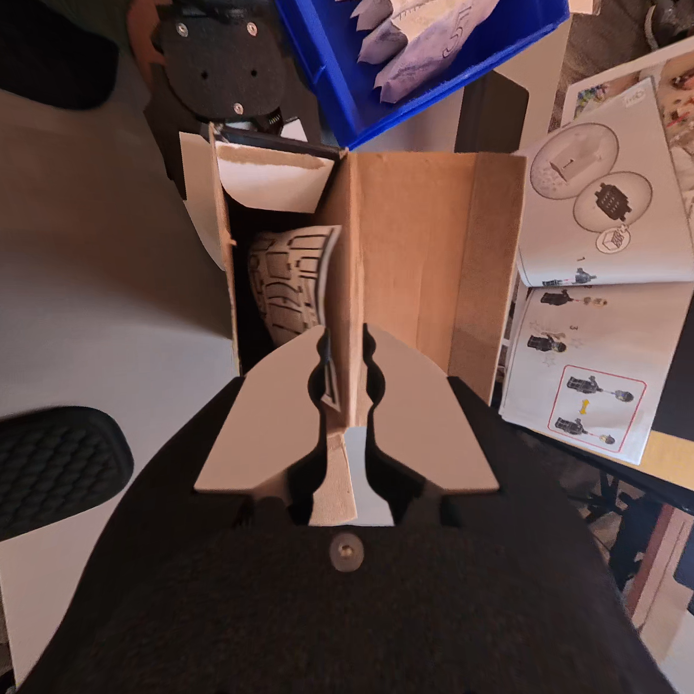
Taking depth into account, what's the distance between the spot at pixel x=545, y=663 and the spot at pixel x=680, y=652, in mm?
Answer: 4926 mm
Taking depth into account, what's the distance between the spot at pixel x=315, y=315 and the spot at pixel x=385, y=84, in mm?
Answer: 325 mm
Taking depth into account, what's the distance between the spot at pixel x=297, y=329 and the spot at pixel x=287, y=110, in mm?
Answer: 157 mm
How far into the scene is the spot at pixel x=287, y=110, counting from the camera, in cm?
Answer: The depth is 20.4 cm.
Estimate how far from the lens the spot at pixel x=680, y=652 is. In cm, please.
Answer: I'd estimate 269.7 cm.
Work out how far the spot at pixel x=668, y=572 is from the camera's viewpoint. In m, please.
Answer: Its depth is about 1.283 m.
